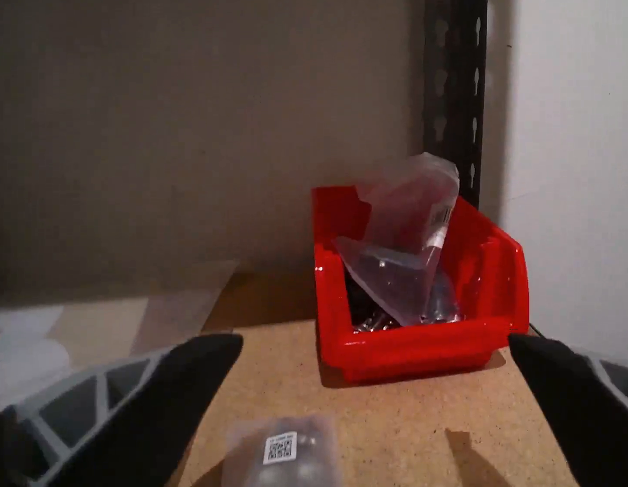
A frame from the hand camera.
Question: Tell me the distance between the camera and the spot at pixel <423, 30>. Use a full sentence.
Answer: Along the camera's viewing axis, the spot at pixel <423, 30> is 32.5 centimeters out.

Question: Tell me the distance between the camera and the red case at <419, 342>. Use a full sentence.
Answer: The depth at the red case at <419, 342> is 20.2 centimeters.

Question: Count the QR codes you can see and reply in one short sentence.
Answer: There is one QR code.

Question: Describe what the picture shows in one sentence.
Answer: A red plastic bin holding clear plastic bags sits on a wooden board, with a small translucent package bearing a QR label in front of it and dark gripper fingers at both sides.

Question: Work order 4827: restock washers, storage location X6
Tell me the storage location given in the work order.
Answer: Location X6

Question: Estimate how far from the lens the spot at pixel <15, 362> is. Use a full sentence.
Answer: Along the camera's viewing axis, the spot at pixel <15, 362> is 18.9 centimeters out.

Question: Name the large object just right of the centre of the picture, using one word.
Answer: Bin

